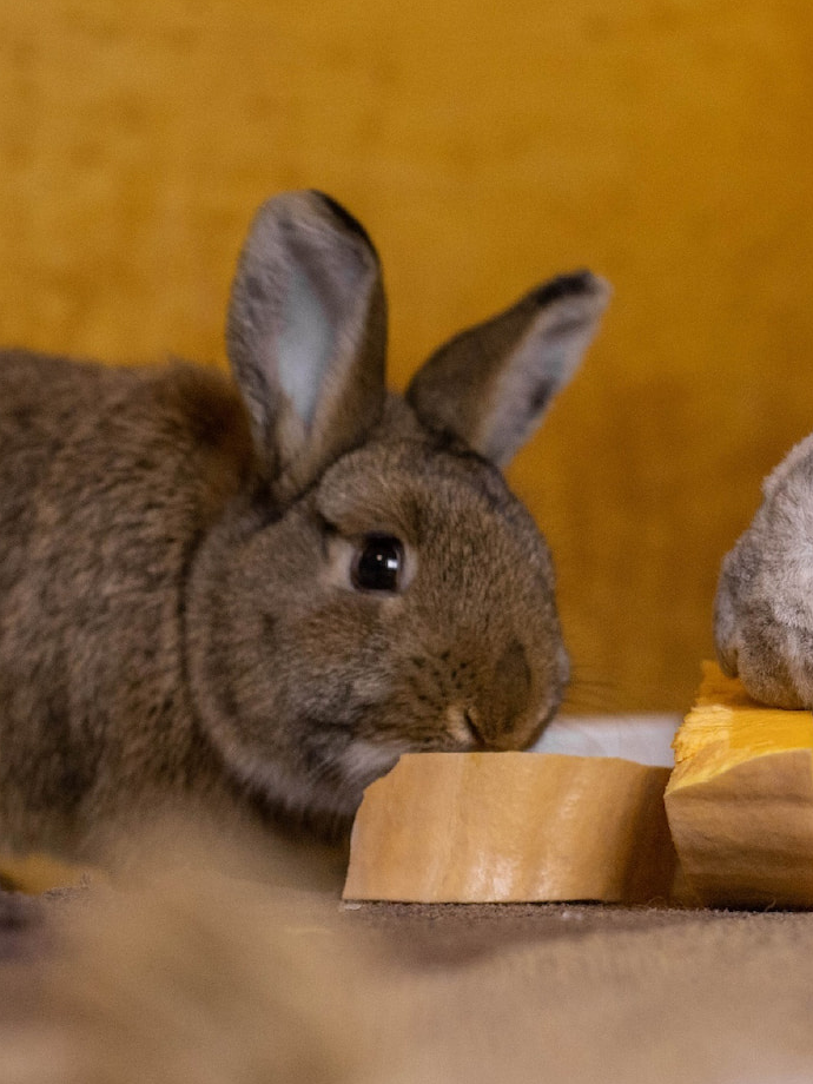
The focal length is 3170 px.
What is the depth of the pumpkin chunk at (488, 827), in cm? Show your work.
Opposite edges: (351, 831), (671, 831)
Physical size ≈ 7.4 cm
Apparent size = 671 − 351 = 320 px
Depth = focal length × physical size ÷ apparent size = 3170 × 7.4 ÷ 320 = 73.3 cm
